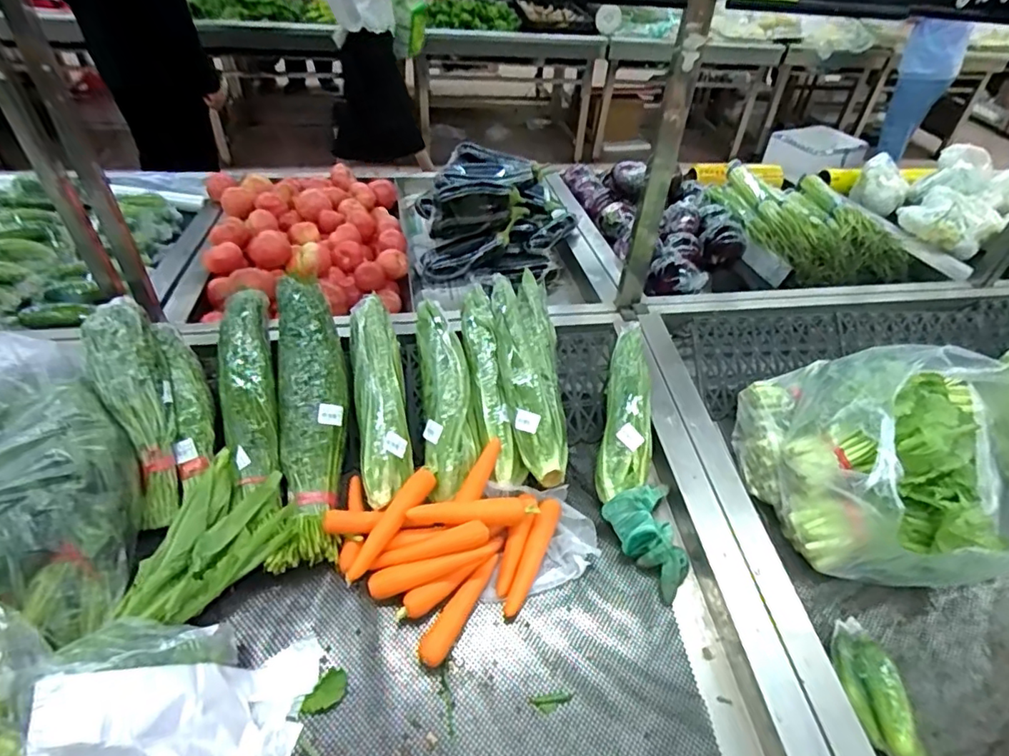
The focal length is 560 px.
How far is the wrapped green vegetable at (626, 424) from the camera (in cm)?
97.7
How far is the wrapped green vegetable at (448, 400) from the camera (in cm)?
91.4
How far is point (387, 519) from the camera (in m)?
0.792
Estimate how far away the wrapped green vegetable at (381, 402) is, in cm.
90.9
